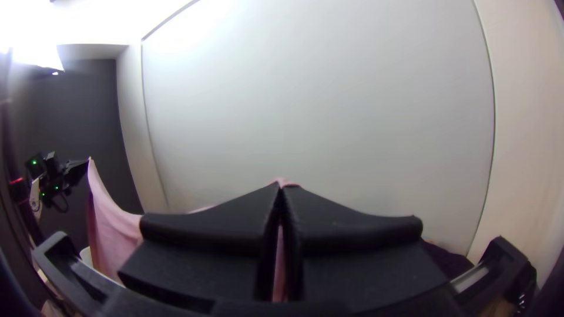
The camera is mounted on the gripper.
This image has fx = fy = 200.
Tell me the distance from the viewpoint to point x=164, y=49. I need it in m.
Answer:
Close to 1.013 metres.
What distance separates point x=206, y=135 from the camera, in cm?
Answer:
Depth: 96.8 centimetres.
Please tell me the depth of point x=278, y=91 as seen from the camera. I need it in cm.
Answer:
78.4 centimetres or so.
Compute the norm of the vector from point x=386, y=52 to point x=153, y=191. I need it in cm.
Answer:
The distance is about 173.2 centimetres.
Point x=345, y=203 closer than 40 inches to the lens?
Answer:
yep
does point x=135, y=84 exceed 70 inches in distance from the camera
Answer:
nope
